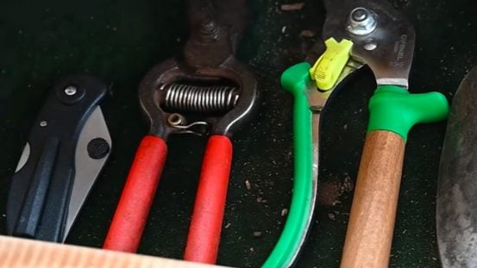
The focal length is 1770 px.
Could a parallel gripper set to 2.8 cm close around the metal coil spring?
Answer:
Yes.
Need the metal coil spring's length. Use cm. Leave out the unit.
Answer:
4.0
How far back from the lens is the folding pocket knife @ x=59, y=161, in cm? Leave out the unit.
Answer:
91.2
